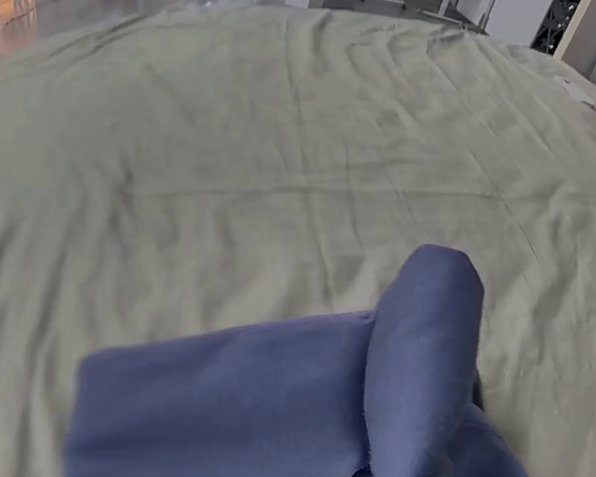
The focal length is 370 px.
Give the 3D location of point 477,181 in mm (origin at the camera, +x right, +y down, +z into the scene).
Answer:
(188, -67, 360)

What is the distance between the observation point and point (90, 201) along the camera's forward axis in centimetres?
31.3

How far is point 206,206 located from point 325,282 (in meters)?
0.124

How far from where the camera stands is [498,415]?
0.188 metres

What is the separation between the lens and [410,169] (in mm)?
362

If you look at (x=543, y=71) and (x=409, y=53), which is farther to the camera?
(x=543, y=71)

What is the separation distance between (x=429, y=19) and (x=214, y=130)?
143.72 inches

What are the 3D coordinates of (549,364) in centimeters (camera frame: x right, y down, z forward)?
(18.3, 8.9, 21.3)

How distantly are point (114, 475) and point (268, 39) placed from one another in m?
0.667

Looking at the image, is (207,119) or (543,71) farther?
(543,71)

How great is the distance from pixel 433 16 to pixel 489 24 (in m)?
0.628

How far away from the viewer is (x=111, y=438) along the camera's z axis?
0.166 meters

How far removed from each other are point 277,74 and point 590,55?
0.971m

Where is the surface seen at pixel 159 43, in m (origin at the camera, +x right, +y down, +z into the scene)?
(-0.274, -0.363, 0.616)

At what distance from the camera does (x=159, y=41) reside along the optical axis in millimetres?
627

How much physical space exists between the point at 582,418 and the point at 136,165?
442 mm

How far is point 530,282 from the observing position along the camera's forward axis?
0.877ft

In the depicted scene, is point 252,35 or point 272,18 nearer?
point 252,35

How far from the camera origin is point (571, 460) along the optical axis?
0.525ft

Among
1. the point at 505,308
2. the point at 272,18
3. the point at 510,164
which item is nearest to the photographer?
the point at 505,308

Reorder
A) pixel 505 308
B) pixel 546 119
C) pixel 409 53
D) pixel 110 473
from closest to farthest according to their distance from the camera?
pixel 110 473 → pixel 505 308 → pixel 546 119 → pixel 409 53

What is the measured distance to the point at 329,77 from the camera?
1.674 feet

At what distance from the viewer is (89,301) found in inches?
9.49
